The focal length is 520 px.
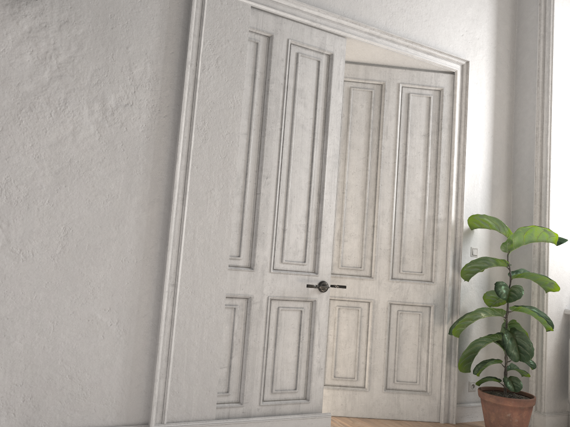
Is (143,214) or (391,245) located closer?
(143,214)

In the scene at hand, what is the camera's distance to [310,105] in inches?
145

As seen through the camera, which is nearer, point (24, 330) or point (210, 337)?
point (24, 330)

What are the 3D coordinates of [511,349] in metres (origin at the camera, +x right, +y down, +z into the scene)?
(1.59, 0.95, 3.65)

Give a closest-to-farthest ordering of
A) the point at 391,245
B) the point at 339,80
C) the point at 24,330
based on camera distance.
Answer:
the point at 24,330 < the point at 339,80 < the point at 391,245

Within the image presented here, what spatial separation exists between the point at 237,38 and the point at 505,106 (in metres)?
2.55

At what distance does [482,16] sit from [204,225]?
3117mm

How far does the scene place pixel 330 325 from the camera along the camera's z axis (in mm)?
4044

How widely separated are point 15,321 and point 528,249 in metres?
3.81

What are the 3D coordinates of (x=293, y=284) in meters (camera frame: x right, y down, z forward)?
(0.06, 0.48, 3.50)

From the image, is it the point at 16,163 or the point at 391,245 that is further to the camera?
the point at 391,245

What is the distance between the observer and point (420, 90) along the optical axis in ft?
14.1

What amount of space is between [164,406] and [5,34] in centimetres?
225

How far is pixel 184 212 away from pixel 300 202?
2.80ft

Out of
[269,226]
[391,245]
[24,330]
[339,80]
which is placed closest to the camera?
[24,330]

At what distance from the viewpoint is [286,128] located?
11.7 feet

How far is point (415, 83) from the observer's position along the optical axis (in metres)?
4.29

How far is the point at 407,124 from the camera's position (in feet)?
14.0

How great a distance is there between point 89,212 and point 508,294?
288 centimetres

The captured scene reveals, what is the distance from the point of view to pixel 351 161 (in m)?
4.19

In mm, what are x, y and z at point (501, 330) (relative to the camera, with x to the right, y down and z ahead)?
(1703, 925, 4100)

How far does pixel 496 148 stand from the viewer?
448 cm

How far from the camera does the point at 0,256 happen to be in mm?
2684
